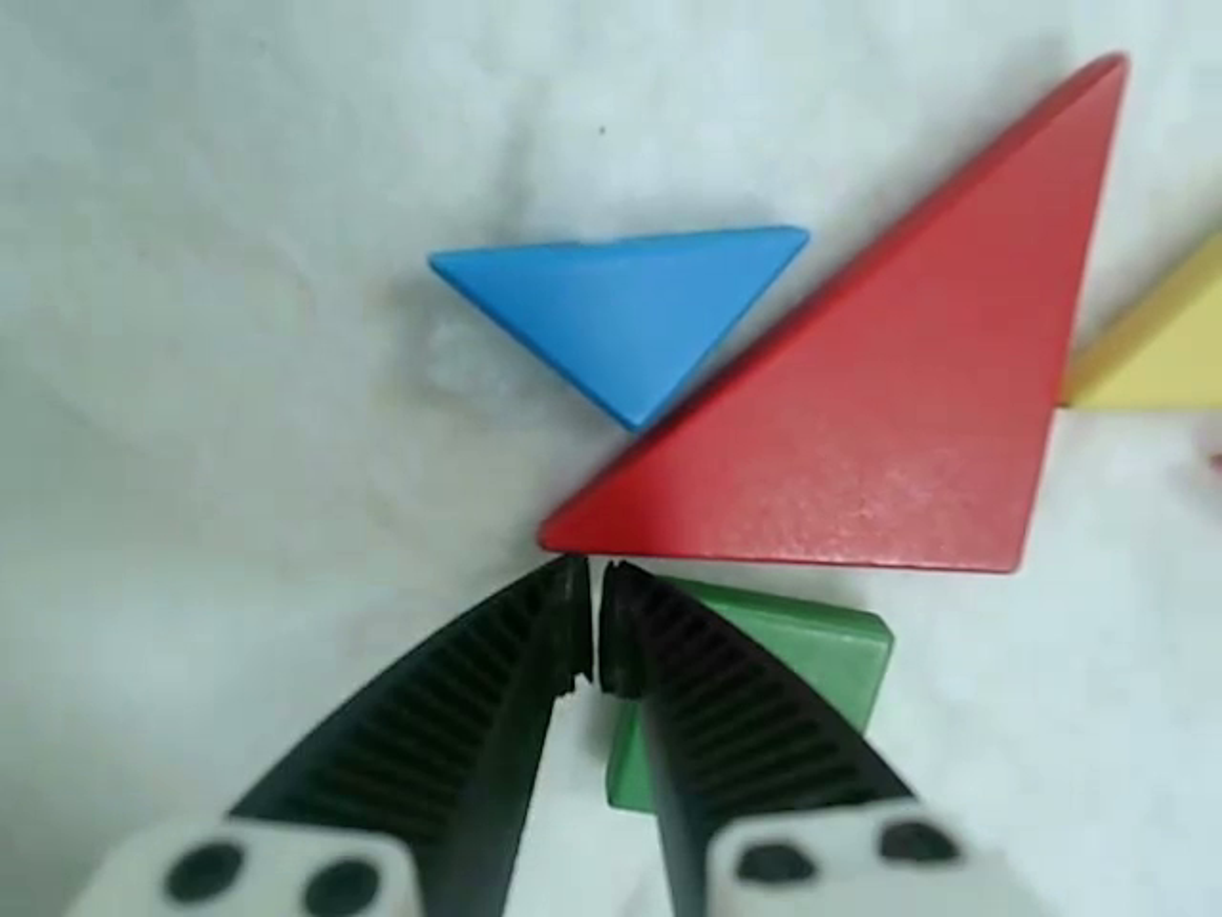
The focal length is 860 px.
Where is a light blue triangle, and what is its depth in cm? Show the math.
Pixel: (621, 308)
Opposite edges: (618, 239), (634, 431)
Size in pixels = sqrt((634 - 618)^2 + (431 - 239)^2) = 193 px
Physical size: about 2.5 cm
Distance = focal length * physical size / size in pixels = 860 * 2.5 / 193 = 11.1 cm
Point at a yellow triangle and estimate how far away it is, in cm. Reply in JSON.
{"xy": [1156, 344], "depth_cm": 11.9}
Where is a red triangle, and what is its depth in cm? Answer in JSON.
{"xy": [879, 409], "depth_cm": 11.8}
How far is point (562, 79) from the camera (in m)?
0.110
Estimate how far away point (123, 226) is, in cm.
11.0
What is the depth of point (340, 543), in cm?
12.4
